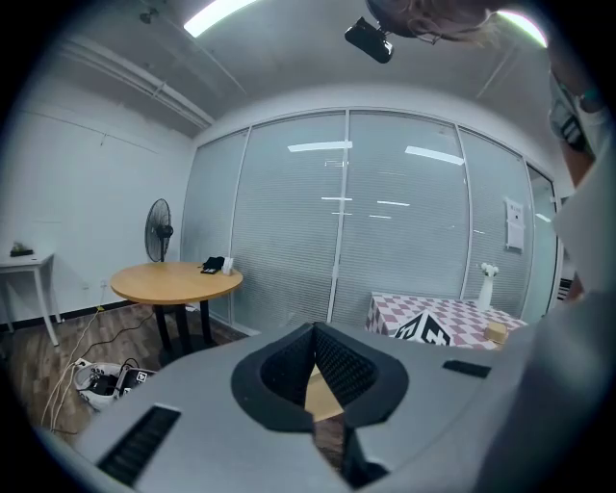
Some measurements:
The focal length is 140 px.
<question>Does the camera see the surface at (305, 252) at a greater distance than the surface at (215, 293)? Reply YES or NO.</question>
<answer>YES</answer>
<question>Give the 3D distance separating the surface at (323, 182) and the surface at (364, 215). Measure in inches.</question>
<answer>16.4 inches</answer>
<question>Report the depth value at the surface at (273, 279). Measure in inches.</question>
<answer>49.2 inches</answer>
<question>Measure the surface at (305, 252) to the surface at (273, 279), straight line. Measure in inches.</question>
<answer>15.1 inches</answer>
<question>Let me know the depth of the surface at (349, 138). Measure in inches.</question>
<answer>41.1 inches</answer>
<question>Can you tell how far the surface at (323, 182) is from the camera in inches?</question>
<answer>43.8 inches</answer>
